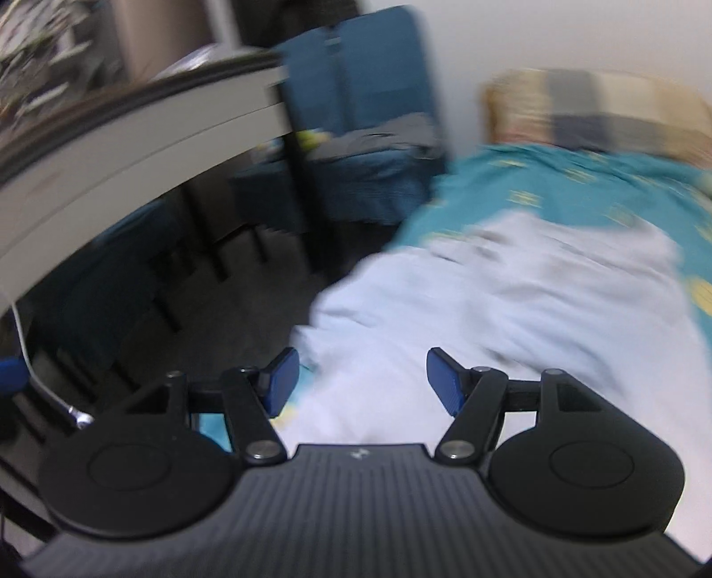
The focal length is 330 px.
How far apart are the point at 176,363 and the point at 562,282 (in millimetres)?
1150

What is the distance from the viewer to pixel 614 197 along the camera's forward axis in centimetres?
44.2

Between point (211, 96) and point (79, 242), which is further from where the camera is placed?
point (211, 96)

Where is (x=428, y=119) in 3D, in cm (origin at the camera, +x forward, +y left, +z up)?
(109.4, -24.0, 56.8)

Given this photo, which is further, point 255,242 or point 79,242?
point 255,242

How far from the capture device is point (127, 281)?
3.035 feet

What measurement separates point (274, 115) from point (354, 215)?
0.48 m

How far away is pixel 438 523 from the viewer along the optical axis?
0.04m

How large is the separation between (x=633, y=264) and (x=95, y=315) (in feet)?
4.02

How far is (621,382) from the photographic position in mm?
186

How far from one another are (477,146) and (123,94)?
44.17 inches

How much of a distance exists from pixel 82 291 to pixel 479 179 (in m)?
1.10

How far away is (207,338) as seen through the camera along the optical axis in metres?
1.08

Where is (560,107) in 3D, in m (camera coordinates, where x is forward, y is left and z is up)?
(0.667, -0.515, 0.438)

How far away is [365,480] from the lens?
50mm

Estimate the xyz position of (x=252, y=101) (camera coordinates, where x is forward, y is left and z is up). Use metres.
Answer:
(0.586, 0.226, 0.359)

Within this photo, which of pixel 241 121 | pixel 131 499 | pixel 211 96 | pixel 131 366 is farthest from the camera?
pixel 131 366

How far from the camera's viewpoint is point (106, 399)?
2.994 feet

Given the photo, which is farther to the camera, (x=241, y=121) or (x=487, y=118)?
(x=487, y=118)

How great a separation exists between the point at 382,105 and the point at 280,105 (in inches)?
25.34

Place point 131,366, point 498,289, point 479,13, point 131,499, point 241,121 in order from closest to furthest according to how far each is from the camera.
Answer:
point 131,499 < point 498,289 < point 241,121 < point 479,13 < point 131,366

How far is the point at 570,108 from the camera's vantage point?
65.0 cm

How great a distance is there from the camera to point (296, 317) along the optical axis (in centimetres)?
106.8
